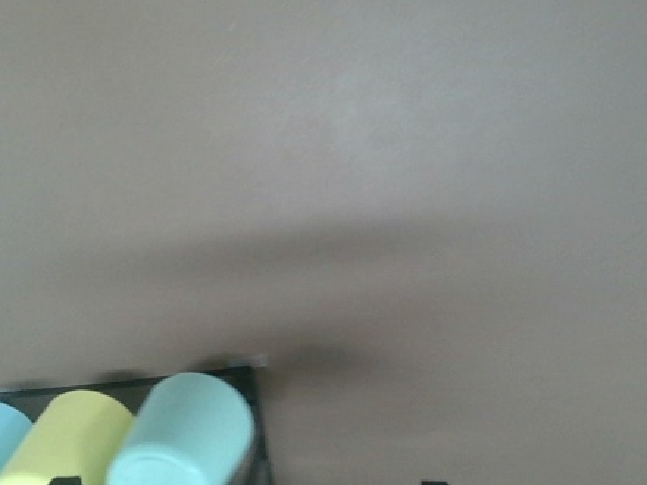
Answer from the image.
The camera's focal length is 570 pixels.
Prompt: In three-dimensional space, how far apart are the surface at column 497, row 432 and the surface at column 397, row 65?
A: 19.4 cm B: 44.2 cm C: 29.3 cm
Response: C: 29.3 cm

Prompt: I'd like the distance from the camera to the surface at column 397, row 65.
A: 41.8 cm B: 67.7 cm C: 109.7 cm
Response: A: 41.8 cm

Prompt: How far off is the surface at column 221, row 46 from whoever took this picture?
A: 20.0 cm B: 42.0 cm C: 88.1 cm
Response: B: 42.0 cm

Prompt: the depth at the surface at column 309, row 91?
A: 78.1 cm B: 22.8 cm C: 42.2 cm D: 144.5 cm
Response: C: 42.2 cm

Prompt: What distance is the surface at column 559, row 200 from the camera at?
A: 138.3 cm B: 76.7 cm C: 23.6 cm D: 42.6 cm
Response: D: 42.6 cm

